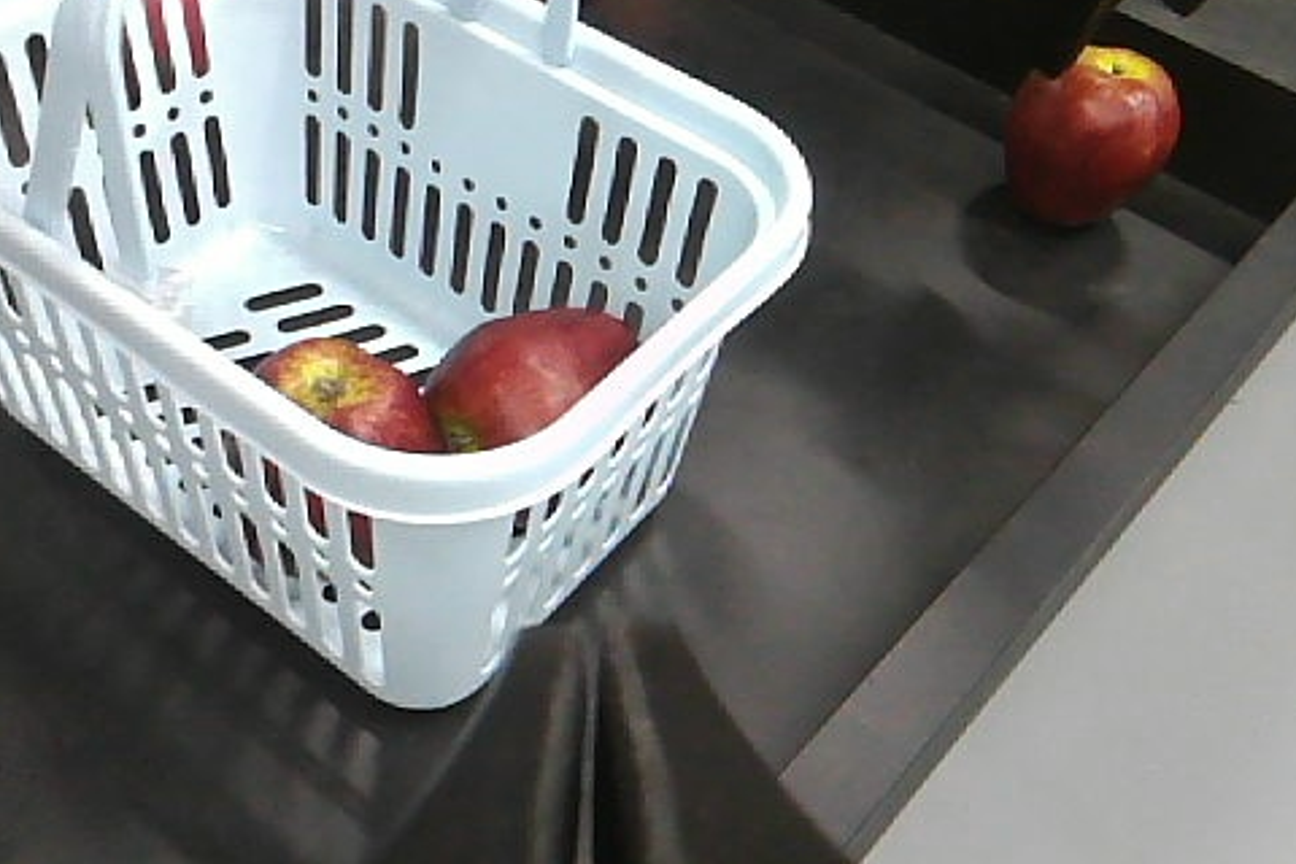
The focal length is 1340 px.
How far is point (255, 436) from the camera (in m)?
0.33
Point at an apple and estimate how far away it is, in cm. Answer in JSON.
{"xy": [1094, 130], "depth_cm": 61.0}
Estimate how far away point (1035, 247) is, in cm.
64.8
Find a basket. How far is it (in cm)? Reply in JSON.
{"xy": [225, 122], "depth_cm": 54.2}
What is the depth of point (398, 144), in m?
0.52
